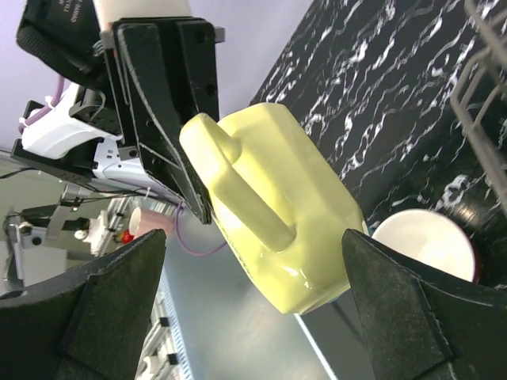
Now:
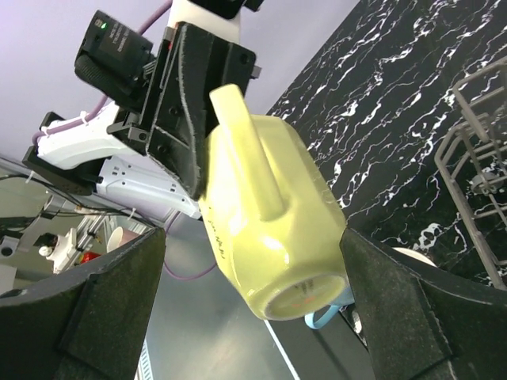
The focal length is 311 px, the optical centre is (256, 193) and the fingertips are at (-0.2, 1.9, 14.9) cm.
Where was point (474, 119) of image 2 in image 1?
[494, 42]
